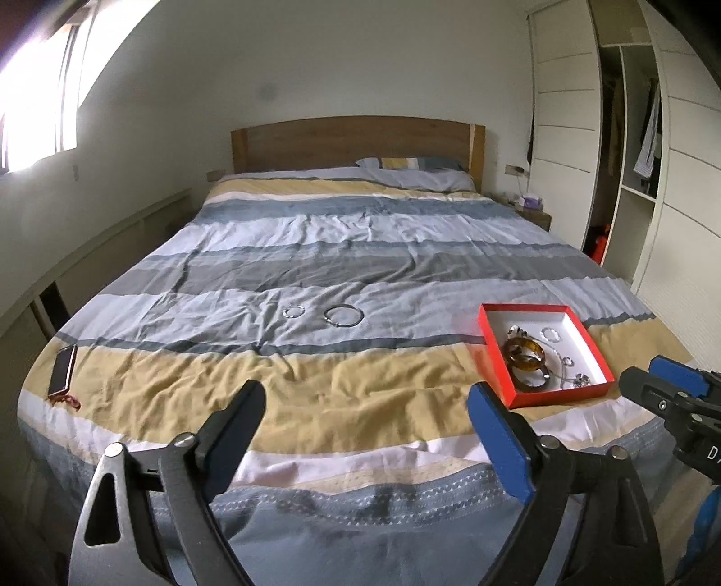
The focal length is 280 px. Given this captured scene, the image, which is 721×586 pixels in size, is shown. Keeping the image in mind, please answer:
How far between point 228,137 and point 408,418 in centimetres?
218.7

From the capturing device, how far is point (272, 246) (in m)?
0.780

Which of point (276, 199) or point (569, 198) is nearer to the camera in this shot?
point (276, 199)

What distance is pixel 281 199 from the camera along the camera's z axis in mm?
1319

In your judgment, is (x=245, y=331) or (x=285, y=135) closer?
(x=245, y=331)

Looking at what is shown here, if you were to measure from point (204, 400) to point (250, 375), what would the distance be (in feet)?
0.260

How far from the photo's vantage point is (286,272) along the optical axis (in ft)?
2.084

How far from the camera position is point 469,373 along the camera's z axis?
37.1 cm

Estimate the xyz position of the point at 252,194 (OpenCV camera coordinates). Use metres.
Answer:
(-0.623, -0.613, 1.337)

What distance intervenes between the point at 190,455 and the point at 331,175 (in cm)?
169.6

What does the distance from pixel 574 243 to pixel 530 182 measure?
2.413 feet

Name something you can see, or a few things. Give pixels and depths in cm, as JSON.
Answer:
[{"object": "headboard", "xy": [356, 140], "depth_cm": 167.0}, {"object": "bed", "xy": [361, 280], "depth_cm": 60.4}]

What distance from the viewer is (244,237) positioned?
33.73 inches

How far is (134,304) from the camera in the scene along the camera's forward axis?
50.3 centimetres

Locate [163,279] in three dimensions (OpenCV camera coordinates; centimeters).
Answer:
(-55.5, -7.7, 61.1)

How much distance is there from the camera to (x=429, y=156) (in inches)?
68.48

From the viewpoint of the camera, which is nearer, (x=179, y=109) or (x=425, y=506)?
(x=425, y=506)

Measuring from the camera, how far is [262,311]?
1.647 ft
